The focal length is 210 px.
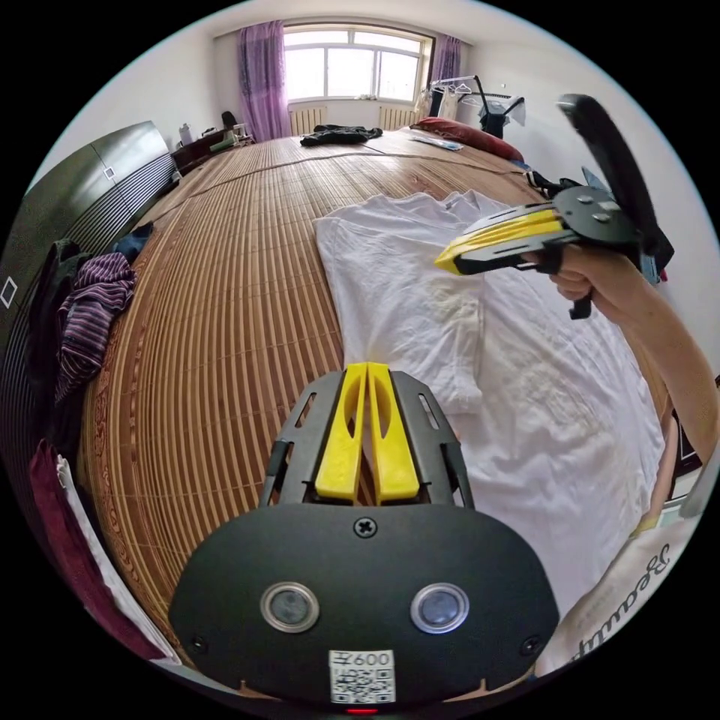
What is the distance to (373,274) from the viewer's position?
0.453m

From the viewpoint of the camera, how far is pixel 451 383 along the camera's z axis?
36.0 centimetres

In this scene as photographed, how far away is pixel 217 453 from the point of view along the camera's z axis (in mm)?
298

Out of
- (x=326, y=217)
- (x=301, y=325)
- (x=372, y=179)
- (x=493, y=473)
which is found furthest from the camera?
(x=372, y=179)

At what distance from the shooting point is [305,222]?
56.0 cm

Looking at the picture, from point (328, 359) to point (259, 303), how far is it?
0.215 meters

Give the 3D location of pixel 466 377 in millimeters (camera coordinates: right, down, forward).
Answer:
(191, 18, 367)

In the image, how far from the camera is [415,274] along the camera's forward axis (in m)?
0.465

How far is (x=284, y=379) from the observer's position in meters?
0.367

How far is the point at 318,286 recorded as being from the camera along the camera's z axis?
1.500 ft

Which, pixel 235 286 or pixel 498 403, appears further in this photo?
pixel 235 286

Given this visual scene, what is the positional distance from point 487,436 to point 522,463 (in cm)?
9.8

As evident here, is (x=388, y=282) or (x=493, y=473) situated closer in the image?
(x=493, y=473)

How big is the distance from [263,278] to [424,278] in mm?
390

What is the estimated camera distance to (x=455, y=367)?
373mm

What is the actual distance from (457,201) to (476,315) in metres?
0.591

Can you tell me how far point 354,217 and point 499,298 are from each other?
48.0 cm

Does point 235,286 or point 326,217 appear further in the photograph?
point 326,217

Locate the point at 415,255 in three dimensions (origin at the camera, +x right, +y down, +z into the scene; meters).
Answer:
(0.134, -0.294, 0.497)

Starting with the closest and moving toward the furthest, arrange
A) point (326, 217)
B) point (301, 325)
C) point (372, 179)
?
point (301, 325), point (326, 217), point (372, 179)

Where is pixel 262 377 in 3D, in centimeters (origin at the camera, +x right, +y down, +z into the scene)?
(-18.8, 1.8, 36.3)

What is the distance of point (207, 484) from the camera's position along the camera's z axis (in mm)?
272

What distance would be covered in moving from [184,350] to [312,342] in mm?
305
